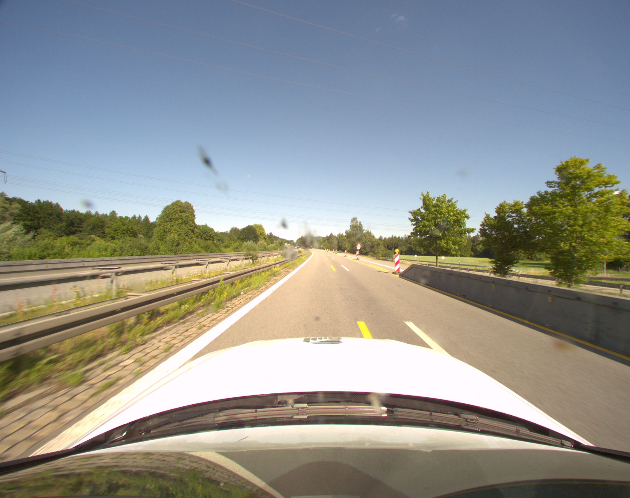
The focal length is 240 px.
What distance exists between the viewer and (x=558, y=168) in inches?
485

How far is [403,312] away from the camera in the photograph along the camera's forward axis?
545 cm

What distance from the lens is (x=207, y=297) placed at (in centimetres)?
589

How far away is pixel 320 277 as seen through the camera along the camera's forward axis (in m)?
12.3

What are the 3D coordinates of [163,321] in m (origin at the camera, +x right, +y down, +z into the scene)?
(-3.02, 1.41, 4.58)

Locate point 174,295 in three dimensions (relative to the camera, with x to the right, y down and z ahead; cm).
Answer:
(-295, 96, 479)

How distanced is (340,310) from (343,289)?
3094 millimetres

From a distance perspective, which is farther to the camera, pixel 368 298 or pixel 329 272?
pixel 329 272

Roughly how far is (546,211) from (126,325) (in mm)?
17135

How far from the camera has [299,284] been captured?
33.1 ft

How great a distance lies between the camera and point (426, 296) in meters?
7.11

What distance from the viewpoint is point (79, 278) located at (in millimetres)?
4704

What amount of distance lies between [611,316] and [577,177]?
11.9 m

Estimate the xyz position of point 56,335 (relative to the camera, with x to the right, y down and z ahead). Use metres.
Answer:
(-3.00, 0.99, 2.68)

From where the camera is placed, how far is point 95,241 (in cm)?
2163

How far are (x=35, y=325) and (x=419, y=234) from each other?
93.7ft

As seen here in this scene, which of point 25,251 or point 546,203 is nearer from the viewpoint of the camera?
point 546,203

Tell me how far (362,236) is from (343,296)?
206 ft

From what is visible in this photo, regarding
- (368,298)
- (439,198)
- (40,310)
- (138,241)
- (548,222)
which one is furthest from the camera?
(439,198)

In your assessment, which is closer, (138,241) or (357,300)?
(357,300)

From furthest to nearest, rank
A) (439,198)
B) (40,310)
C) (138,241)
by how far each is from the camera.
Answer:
(439,198)
(138,241)
(40,310)

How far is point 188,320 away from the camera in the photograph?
16.8 feet

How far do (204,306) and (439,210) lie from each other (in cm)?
2323
